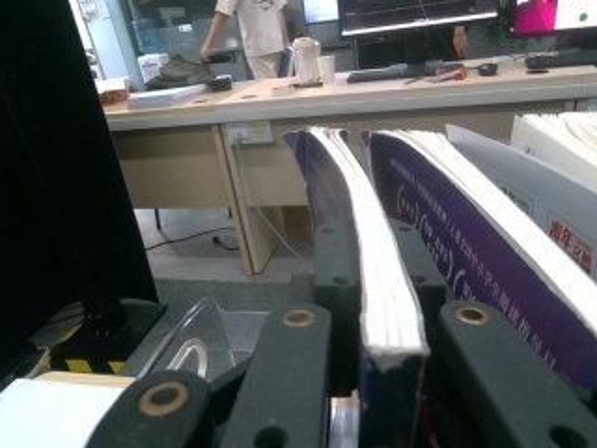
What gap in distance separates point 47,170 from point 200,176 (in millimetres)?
519

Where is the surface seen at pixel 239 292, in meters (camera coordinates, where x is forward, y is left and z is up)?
(1.716, 0.242, -0.285)

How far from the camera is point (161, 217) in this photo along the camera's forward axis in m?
2.52

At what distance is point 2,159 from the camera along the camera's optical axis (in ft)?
4.17

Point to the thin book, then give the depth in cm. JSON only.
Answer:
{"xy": [370, 271], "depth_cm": 7.9}

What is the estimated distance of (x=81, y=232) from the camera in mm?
1370

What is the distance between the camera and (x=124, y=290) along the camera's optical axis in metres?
1.48

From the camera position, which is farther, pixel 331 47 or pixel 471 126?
pixel 331 47

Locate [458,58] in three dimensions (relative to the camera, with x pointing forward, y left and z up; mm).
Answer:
(1663, -674, 697)

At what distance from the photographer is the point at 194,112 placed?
1.49 m

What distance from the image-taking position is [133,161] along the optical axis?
1.67 metres

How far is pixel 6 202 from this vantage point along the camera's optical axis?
1.29 meters

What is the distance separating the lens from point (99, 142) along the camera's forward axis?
1.21 meters

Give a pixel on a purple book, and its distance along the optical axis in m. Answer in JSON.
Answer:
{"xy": [482, 262], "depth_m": 0.096}

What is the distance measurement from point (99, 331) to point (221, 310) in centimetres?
139.4

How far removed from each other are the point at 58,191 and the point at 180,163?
0.44 m

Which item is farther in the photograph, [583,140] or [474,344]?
[583,140]

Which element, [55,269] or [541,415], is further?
[55,269]

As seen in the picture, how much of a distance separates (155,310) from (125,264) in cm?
24.1
